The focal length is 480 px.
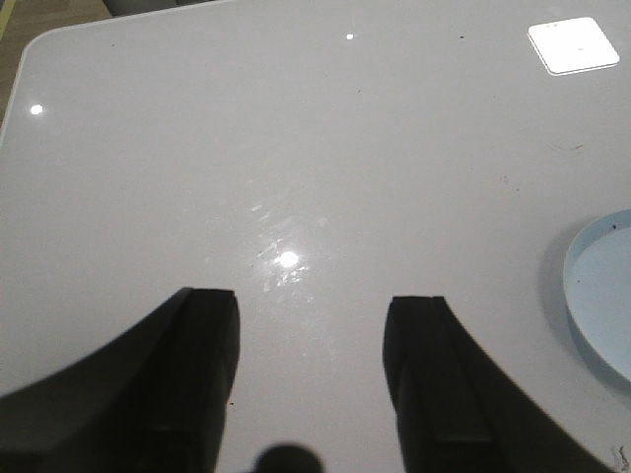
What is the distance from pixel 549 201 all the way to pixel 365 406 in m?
0.28

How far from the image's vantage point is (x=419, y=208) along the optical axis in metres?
0.51

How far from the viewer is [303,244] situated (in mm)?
503

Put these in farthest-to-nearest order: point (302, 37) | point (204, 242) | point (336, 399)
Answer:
point (302, 37)
point (204, 242)
point (336, 399)

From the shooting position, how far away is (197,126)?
2.017 feet

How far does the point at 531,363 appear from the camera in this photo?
417 mm

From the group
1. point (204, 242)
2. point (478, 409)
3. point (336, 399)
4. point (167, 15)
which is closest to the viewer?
point (478, 409)

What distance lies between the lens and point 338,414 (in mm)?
410

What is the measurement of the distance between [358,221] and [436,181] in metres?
0.10

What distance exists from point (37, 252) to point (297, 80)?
1.220ft

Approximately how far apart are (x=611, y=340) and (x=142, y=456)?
0.44m

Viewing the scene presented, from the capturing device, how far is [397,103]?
1.969 ft

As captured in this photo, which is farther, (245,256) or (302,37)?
(302,37)

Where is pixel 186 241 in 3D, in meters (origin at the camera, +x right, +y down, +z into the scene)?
(-0.139, 0.029, 0.521)

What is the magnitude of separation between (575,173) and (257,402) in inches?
15.63

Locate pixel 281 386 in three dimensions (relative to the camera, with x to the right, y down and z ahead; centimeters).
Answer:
(-3.1, 15.2, 42.8)

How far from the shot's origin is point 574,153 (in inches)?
20.92

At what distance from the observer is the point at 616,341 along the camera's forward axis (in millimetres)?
415

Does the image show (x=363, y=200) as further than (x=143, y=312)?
Yes

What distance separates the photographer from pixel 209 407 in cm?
8.5

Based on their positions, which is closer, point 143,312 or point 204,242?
point 143,312

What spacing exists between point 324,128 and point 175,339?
1.679 feet

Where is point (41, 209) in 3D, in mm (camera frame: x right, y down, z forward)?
(-319, -6, 566)
